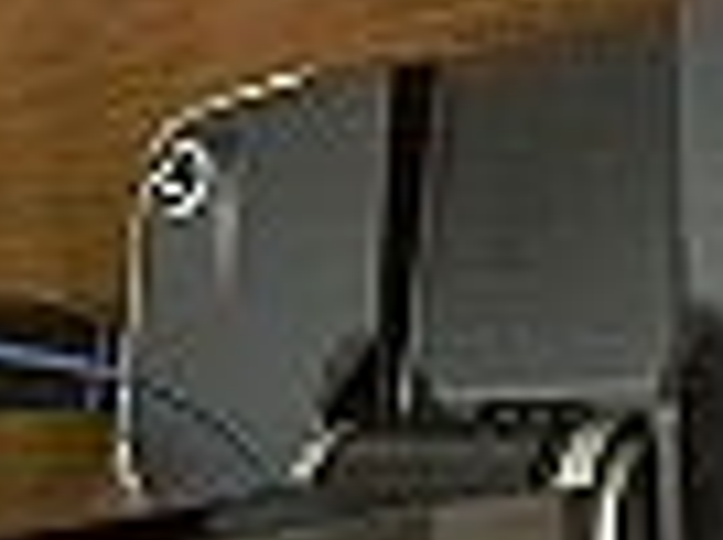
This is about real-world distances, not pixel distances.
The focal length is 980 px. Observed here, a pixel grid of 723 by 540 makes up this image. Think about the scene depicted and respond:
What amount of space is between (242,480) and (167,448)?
0.272ft

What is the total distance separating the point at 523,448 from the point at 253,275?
11.45 inches

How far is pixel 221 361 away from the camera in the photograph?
2.195 feet

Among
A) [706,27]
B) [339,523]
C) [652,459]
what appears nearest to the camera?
[339,523]

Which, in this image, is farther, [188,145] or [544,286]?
[188,145]

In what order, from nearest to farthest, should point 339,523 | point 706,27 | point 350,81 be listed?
point 339,523 < point 706,27 < point 350,81

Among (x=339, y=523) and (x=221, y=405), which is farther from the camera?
(x=221, y=405)

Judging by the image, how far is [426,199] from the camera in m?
0.627

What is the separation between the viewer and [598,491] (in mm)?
398

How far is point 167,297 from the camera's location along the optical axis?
28.24 inches

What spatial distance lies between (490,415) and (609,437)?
0.470ft

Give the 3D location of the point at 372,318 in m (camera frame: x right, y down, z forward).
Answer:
(0.008, 0.030, 0.594)

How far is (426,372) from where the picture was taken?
59.5cm

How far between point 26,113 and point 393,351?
2.143 ft

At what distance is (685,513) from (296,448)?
10.03 inches

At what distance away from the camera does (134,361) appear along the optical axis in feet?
2.333

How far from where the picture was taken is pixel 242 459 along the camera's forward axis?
63.4 cm

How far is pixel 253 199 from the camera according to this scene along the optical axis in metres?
0.681

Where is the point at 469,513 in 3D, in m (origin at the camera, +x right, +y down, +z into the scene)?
(0.040, 0.090, 0.354)

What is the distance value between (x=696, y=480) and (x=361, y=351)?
0.734 feet

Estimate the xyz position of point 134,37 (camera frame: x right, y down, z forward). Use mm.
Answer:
(-222, -232, 1028)

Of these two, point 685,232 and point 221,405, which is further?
point 221,405

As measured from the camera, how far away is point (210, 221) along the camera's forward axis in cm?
70.1
